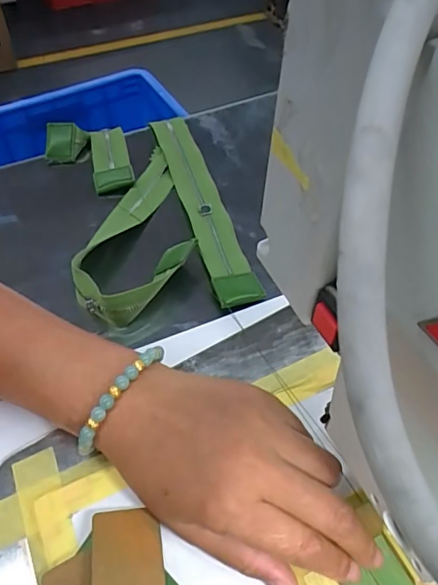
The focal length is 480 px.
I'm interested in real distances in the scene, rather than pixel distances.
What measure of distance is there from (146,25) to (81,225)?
6.975 ft

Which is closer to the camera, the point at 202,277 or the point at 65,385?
the point at 65,385

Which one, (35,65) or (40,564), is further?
(35,65)

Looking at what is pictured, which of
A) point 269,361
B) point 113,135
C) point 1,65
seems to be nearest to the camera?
point 269,361

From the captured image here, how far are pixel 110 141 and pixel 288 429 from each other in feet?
1.068

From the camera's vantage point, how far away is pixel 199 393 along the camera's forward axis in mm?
249

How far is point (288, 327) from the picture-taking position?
0.333m

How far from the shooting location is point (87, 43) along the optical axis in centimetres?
206.8

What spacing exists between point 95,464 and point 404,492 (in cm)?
22.8

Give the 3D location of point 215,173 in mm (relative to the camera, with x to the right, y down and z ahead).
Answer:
(-4, -107, 432)

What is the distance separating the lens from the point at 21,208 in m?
0.398

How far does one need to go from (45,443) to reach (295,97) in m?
0.241

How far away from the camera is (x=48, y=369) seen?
10.22 inches

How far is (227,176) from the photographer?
424 millimetres

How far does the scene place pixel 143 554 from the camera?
0.248 meters

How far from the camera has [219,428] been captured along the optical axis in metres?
0.229

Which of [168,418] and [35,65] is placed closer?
[168,418]

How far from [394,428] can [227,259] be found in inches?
11.36

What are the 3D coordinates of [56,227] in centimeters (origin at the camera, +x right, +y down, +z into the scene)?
(-13.2, -5.3, 38.7)

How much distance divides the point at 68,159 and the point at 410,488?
0.418 m

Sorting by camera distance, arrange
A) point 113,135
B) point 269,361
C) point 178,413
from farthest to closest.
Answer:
point 113,135
point 269,361
point 178,413

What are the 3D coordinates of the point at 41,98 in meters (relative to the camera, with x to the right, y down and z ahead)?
(-0.297, -0.324, 0.789)

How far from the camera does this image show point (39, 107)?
0.796m
